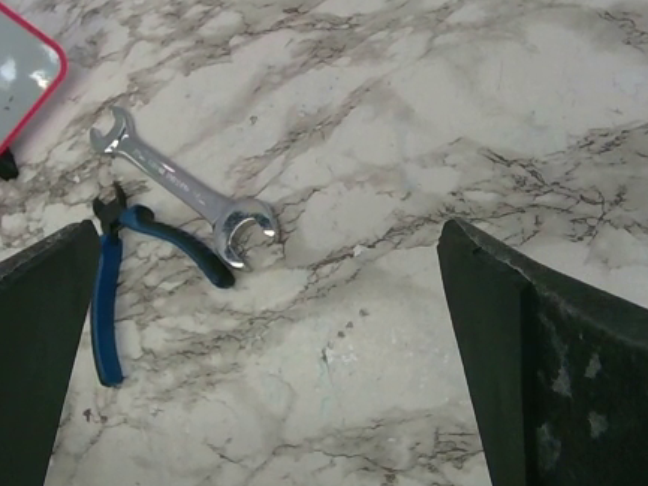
Operator: Is the wrench leftward or rightward of the gripper? Tell me briefly.
Robot: Easy: left.
Operator: What's the approach-axis offset to the wrench from the fingertips? Tell me briefly.
Robot: About 15.4 cm.
